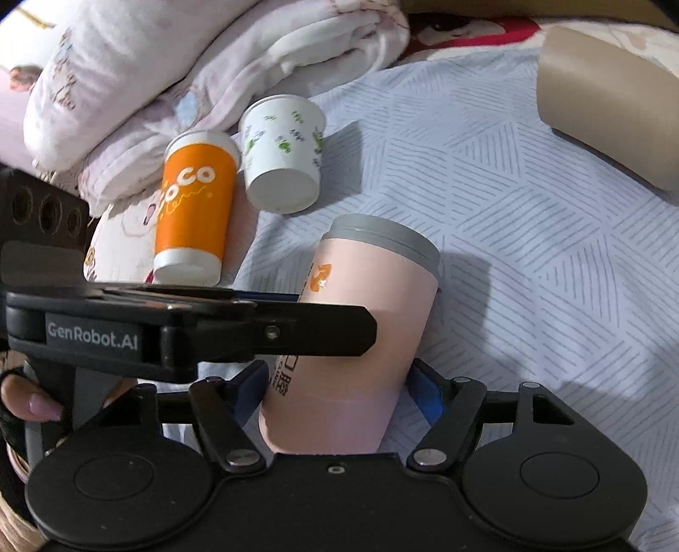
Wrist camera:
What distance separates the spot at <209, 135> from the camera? 253mm, roughly.
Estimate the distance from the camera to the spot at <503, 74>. Depth: 194mm.
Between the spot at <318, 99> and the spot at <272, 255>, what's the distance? My estimate is 177mm.
